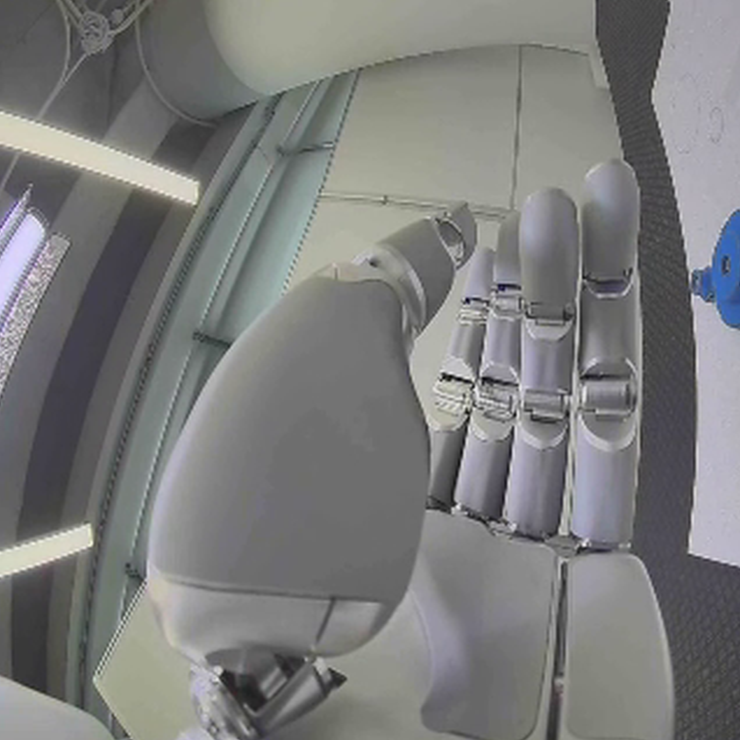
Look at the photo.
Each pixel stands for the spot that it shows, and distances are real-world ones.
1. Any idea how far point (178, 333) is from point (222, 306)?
1.0 feet
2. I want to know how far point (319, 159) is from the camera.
5.5 feet
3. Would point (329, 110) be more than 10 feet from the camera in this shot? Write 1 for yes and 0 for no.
0
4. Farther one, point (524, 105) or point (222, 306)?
Point (222, 306)
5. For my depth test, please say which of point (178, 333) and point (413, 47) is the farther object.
Point (178, 333)
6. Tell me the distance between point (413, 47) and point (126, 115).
5.1 feet
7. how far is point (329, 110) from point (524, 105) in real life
4.0 feet
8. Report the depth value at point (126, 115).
4.0 feet
